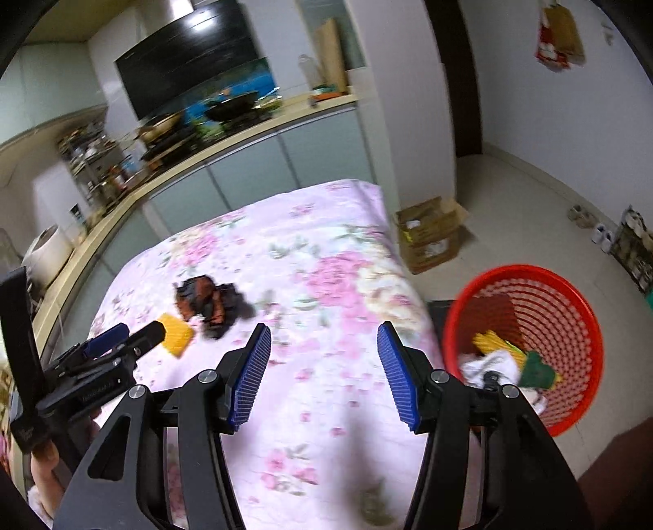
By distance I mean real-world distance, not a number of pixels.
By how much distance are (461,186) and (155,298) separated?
1823 mm

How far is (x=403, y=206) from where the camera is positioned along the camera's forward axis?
107.7 centimetres

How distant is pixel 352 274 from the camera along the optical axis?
0.289 m

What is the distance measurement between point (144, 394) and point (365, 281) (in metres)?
0.242

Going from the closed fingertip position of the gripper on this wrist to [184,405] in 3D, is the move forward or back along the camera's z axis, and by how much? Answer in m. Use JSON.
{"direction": "back", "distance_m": 0.069}

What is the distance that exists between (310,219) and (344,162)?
0.875 meters

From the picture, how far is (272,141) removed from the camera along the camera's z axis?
39.77 inches

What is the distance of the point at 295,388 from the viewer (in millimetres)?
211

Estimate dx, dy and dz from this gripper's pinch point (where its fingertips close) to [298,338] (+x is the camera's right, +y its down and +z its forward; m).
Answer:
(-0.027, 0.036, 0.123)

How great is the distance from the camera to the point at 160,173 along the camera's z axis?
3.379 feet

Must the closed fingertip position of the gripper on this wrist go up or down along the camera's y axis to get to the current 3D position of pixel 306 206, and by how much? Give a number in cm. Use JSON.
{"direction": "up", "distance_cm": 14.7}

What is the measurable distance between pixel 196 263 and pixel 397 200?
0.896m

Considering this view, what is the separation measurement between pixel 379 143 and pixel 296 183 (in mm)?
440

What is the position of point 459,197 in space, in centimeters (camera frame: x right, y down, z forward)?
(88.9, -46.1, 143.8)

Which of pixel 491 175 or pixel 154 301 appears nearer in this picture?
pixel 154 301

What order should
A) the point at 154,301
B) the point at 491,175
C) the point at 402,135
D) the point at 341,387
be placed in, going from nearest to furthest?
1. the point at 341,387
2. the point at 154,301
3. the point at 402,135
4. the point at 491,175

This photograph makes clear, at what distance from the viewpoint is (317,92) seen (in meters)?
1.241

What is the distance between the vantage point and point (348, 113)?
39.02 inches

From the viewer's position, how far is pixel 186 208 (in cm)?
110.3

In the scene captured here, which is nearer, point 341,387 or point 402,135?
point 341,387

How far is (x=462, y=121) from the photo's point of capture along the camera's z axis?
1639mm

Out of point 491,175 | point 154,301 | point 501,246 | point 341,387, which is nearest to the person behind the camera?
point 341,387

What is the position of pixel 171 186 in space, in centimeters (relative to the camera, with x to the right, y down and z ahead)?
(-74.0, -39.1, 100.9)

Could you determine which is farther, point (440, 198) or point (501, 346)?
point (440, 198)

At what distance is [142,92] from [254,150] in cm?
94.8

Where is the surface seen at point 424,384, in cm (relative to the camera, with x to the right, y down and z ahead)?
(3.5, 4.1, 7.6)

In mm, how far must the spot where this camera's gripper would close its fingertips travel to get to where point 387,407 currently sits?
99
